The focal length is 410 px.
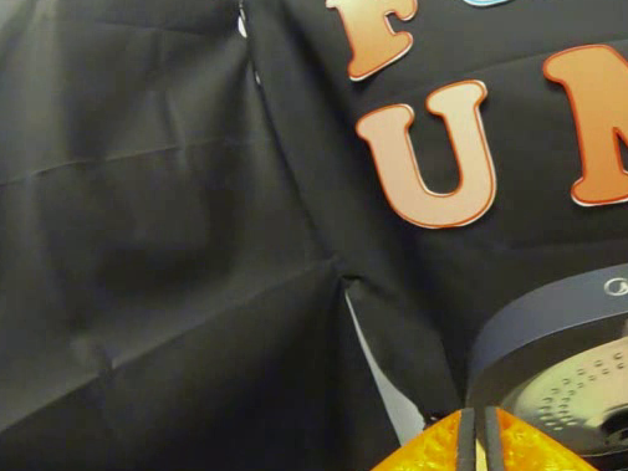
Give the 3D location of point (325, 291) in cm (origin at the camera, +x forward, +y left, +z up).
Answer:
(102.2, -2.6, -16.2)

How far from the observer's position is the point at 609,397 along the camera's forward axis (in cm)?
19.0

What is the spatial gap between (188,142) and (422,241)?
1.937ft

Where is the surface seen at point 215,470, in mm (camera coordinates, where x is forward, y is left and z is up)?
(667, 252, -515)

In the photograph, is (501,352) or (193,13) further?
(193,13)

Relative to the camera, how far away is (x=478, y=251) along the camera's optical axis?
0.756m

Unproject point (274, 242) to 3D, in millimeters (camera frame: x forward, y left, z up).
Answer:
(956, 97, -20)

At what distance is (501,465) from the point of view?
3.40 inches

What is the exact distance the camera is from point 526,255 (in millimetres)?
671

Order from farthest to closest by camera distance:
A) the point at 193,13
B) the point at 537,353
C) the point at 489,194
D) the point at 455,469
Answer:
the point at 193,13
the point at 489,194
the point at 537,353
the point at 455,469

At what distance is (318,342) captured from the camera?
0.977 meters

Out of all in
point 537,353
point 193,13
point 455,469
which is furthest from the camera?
point 193,13

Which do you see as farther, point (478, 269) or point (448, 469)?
point (478, 269)

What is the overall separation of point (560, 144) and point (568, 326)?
0.552m

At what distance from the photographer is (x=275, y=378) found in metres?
0.851

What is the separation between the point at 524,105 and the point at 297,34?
685 mm

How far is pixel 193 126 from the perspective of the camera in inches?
33.89

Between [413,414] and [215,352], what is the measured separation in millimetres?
722

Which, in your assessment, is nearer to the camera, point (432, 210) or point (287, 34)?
point (432, 210)

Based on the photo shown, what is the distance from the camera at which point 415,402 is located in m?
1.078

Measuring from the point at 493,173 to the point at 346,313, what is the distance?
0.600 m

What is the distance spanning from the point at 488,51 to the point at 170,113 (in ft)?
2.210

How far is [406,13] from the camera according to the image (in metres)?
0.723
